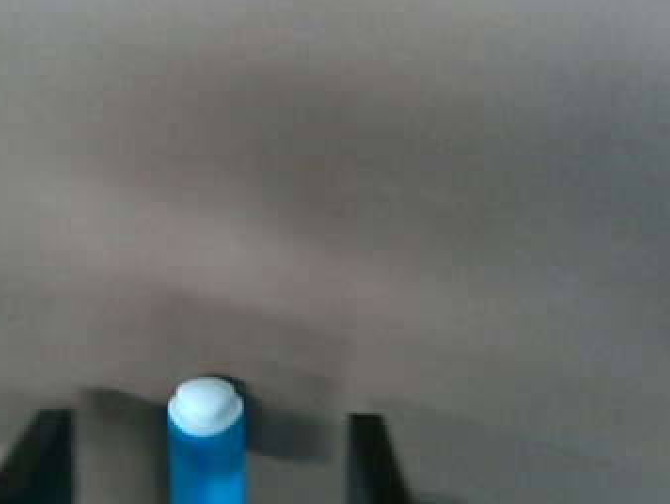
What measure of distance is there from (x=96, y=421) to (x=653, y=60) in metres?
0.13

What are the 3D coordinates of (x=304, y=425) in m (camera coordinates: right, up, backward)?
(-0.007, -0.035, -0.163)

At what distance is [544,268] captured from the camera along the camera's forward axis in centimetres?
15.2

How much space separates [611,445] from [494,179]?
0.06 m

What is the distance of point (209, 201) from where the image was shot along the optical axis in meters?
0.14

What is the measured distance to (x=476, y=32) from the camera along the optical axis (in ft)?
0.44

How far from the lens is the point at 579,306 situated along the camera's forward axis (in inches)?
6.10

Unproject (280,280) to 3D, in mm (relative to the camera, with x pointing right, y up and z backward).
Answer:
(-11, -5, -151)

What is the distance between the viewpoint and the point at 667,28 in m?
0.14

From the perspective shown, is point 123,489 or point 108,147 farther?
point 123,489

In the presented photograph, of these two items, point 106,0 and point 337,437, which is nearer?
point 106,0

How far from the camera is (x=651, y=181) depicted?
0.479ft

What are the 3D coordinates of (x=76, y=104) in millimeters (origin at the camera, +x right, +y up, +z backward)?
(-48, 27, -136)

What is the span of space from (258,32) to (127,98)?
2.7 centimetres

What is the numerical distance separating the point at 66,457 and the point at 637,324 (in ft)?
0.38

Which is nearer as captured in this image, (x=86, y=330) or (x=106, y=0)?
(x=106, y=0)

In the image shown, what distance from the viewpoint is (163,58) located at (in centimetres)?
13.4

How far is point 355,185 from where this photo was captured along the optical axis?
0.14 meters

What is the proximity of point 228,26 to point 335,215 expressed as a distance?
1.58 inches

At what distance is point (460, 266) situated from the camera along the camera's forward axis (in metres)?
0.15

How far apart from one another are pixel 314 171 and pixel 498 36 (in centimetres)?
4.1
